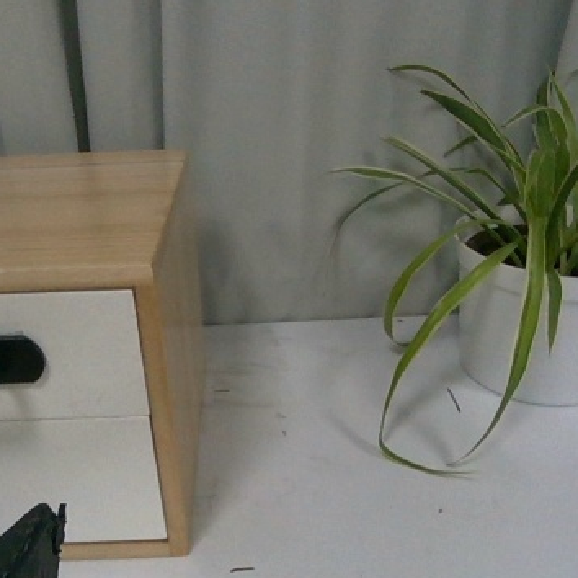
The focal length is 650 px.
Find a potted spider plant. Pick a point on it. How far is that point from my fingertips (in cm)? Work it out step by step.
Where the fingertips would meet: at (296, 506), depth ≈ 10.0 cm
Potted spider plant: at (573, 262), depth ≈ 57.9 cm
Forward = object depth - fingertip depth = 57.9 - 10.0 = 47.9 cm
Right of the fingertips ≈ 28.6 cm
Down from the fingertips ≈ -11.1 cm
Distance = √(forward² + right² + down²) = √(47.9² + 28.6² + (-11.1)²) = 56.9 cm
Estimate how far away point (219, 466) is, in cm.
53.8
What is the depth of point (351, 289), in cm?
72.9
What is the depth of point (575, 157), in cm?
53.0
